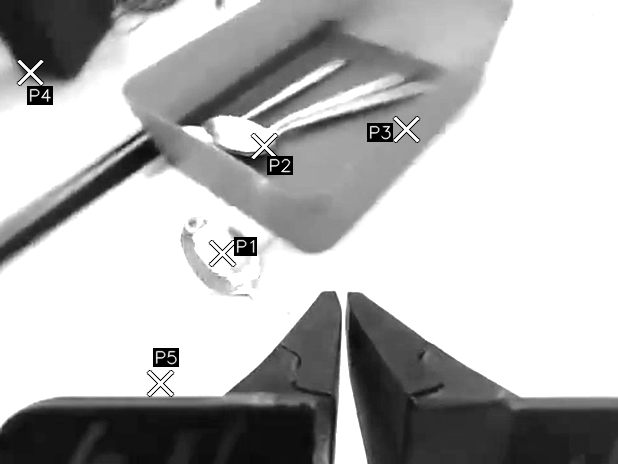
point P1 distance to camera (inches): 10.6
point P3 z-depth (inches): 10.1
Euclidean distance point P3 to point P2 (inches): 4.4
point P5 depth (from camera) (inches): 9.0
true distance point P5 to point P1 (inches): 3.4
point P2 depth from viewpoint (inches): 12.5
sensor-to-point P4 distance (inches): 81.5
